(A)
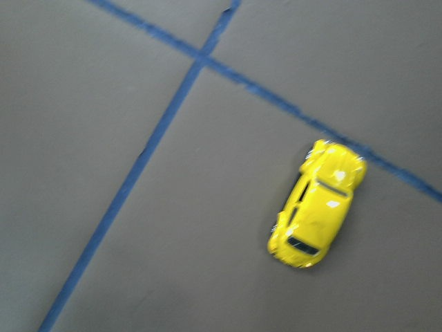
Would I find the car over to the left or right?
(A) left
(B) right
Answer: B
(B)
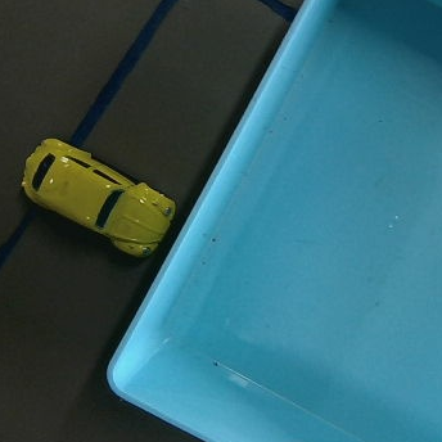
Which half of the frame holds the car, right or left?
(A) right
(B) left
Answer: B
